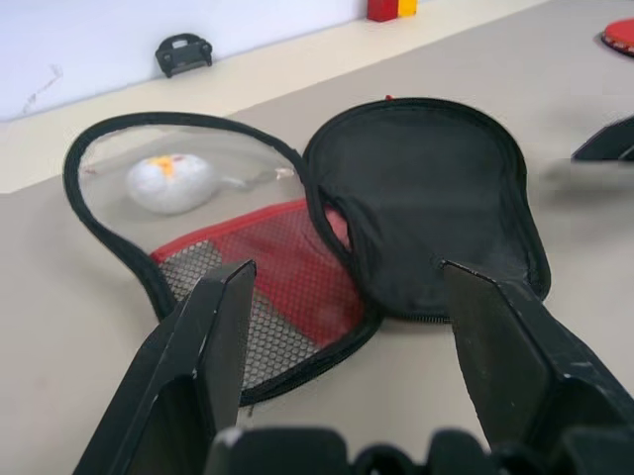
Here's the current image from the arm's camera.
**How far back from the lens is point (389, 230) in cm? Answer in JSON.**
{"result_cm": 26.0}

**How far is point (471, 314) away from point (389, 230) in cm? Answer in JSON.**
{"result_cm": 17.4}

**Looking at this photo, what's the depth of point (382, 240) in cm? Answer in JSON.**
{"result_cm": 25.3}

**How far is point (424, 244) from point (411, 234) in cm? Answer in JSON.**
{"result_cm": 1.2}

